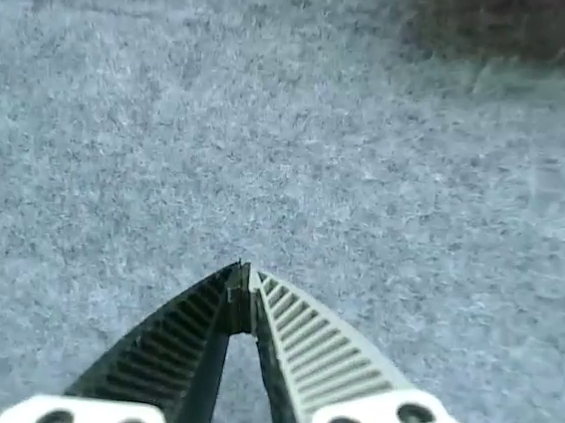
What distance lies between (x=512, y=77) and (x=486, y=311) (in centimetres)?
7.3

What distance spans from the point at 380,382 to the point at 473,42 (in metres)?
0.113

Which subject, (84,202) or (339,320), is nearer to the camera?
(339,320)

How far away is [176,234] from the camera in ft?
0.472

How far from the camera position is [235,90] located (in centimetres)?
14.6

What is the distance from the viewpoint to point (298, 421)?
0.077m

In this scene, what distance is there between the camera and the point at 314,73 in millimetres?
146

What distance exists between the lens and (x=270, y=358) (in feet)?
0.325

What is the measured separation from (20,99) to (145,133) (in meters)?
0.045

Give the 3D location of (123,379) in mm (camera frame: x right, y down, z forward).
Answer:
(-30, 31, 83)

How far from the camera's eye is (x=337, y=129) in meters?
0.145

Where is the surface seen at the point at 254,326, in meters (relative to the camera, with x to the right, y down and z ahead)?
(-0.007, 0.030, 0.116)

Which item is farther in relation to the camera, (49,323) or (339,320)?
(49,323)

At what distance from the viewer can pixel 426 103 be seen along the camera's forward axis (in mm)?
144

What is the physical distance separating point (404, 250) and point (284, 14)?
3.36 inches

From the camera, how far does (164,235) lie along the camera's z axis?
14.4cm

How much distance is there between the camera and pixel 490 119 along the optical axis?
0.470 feet

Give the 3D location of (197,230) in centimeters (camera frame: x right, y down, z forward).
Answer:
(-2.7, 0.6, 14.4)

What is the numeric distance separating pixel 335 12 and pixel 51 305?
0.132m

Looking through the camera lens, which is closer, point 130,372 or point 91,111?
point 130,372

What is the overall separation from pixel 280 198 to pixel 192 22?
0.216 feet
